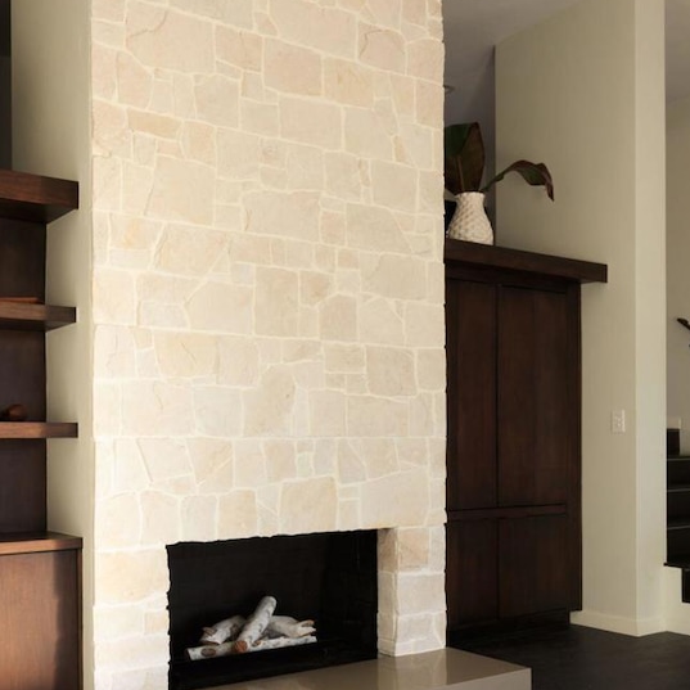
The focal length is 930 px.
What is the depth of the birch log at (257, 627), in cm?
395.2
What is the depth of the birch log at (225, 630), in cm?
393.0
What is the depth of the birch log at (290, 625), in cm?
409.8
